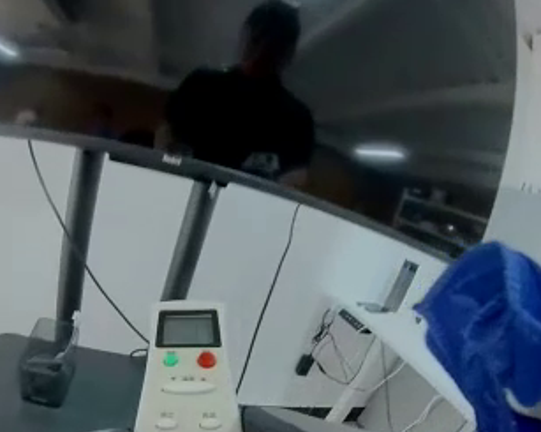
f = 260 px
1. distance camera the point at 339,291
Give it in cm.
106
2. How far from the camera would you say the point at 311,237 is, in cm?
96
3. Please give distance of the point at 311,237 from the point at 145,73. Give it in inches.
31
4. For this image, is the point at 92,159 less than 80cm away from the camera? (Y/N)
Y
